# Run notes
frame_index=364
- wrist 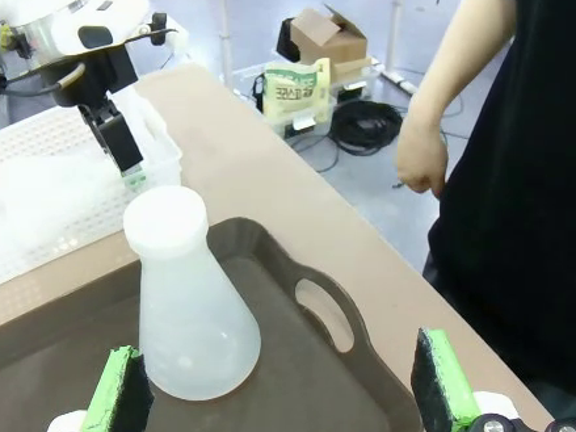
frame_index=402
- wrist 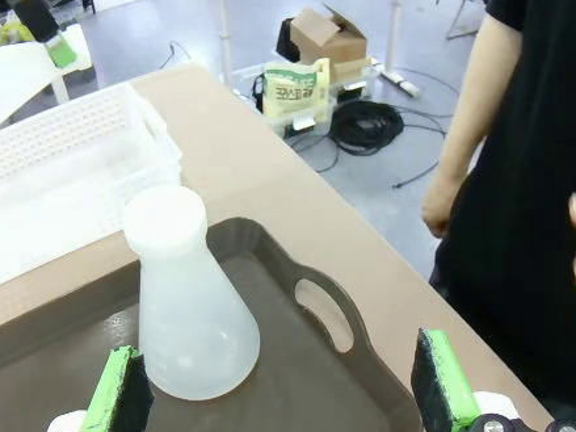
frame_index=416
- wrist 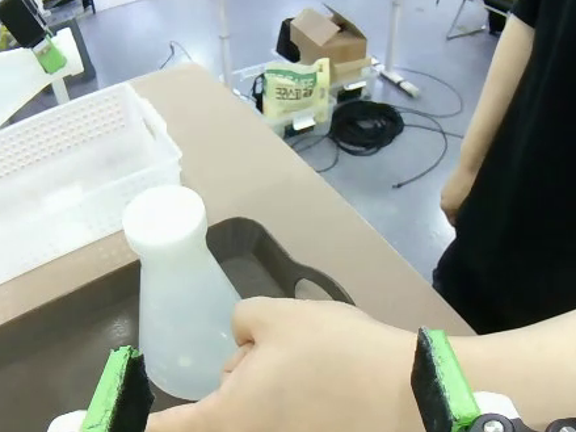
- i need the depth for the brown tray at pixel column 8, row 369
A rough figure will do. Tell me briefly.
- 38 cm, roughly.
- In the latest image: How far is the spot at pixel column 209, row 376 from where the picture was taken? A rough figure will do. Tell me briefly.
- Maybe 34 cm.
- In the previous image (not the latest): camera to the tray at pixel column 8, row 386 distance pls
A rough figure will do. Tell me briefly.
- Its depth is about 37 cm.
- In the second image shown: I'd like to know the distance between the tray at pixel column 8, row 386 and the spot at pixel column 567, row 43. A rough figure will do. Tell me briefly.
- About 56 cm apart.
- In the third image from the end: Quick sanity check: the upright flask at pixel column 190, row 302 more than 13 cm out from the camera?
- Yes
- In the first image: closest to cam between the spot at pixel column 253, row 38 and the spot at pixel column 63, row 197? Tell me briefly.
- The spot at pixel column 63, row 197, I think.
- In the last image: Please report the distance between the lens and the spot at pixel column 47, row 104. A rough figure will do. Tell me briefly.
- 240 cm from the camera.
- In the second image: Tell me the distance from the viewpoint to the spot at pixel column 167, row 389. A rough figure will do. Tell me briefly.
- Close to 35 cm.
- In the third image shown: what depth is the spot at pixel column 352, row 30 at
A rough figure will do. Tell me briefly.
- 211 cm.
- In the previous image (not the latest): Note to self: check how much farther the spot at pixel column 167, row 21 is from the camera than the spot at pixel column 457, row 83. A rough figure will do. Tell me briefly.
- Looks like 69 cm.
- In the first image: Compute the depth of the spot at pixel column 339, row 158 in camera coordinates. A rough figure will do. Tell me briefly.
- I'd estimate 196 cm.
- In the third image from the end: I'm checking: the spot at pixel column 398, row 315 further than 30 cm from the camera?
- Yes
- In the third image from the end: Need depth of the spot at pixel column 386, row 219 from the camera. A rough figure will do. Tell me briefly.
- Depth: 170 cm.
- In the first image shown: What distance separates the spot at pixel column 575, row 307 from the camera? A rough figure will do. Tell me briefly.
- Roughly 40 cm from the viewpoint.
